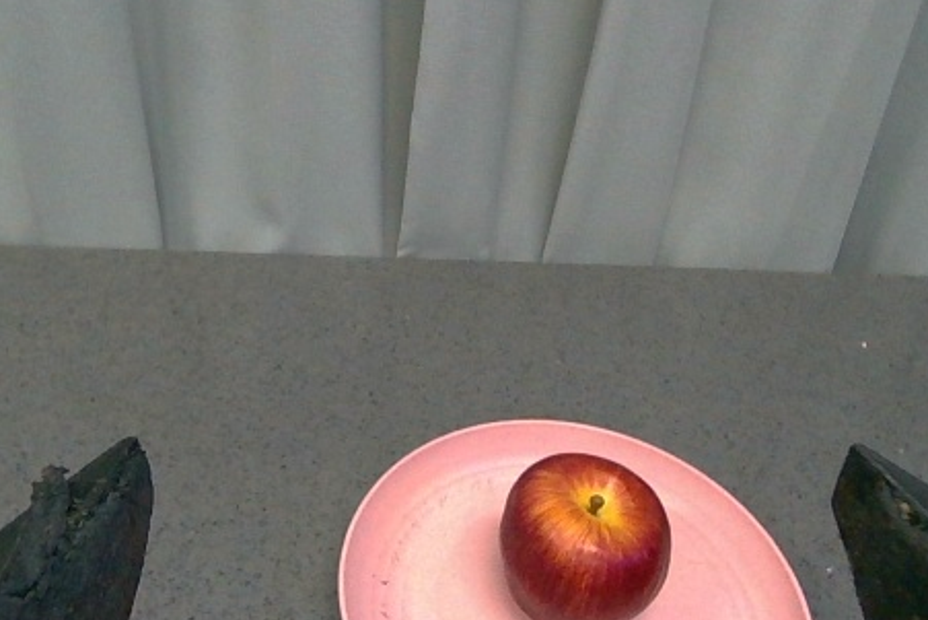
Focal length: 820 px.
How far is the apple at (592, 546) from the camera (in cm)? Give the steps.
Real span: about 7.6 cm
Opposite edges: (501, 546), (669, 546)
Span in the image = 669 - 501 = 168 px
Distance from the camera = focal length * real span / span in the image = 820 * 7.6 / 168 = 37.1 cm
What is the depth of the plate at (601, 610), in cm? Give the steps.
Real span: about 22.2 cm
Opposite edges: (342, 610), (807, 610)
Span in the image = 807 - 342 = 465 px
Distance from the camera = focal length * real span / span in the image = 820 * 22.2 / 465 = 39.1 cm
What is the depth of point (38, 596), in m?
0.073
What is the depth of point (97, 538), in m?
0.082
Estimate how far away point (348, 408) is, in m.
0.535
